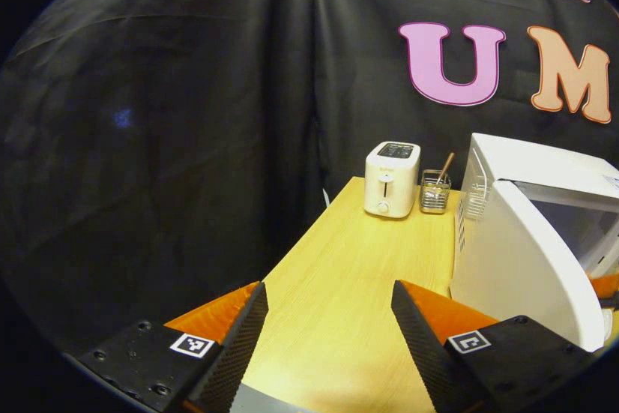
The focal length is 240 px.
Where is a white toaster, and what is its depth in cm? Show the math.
Location: (393, 159)
Opposite edges: (365, 178), (417, 181)
Apparent size = sqrt((417 - 365)**2 + (181 - 178)**2) = 52 px
True size ~ 12.7 cm
Distance = focal length * true size / apparent size = 240 * 12.7 / 52 = 58.6 cm
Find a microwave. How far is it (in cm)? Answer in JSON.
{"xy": [516, 204], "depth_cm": 20.4}
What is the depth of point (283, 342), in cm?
27.0
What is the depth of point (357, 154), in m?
0.813
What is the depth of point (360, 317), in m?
0.319
